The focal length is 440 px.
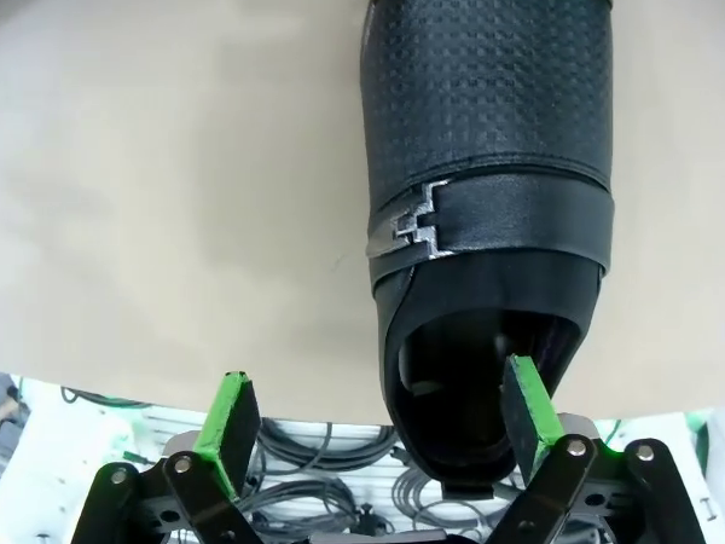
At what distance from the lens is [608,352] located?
22.7 cm

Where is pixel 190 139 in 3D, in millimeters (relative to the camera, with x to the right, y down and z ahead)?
(-87, -67, 205)

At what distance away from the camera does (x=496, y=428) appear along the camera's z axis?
0.510ft

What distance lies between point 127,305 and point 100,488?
0.691ft

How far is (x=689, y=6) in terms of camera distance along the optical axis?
0.134 meters

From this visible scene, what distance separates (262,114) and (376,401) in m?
0.180

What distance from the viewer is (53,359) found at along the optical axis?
312mm

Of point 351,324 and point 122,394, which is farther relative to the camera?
point 122,394

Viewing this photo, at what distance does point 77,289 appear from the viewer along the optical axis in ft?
0.877

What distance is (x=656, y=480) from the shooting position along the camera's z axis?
7.4cm

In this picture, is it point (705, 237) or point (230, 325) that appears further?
point (230, 325)

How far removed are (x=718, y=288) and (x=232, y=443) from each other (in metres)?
0.260

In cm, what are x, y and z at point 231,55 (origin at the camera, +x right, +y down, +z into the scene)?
(-6.1, -10.1, 18.2)

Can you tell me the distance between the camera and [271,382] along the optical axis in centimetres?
27.4

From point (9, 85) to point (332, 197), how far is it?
234mm

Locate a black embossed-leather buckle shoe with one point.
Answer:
(492, 156)

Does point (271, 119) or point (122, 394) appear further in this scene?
point (122, 394)

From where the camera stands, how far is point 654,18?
0.467 ft
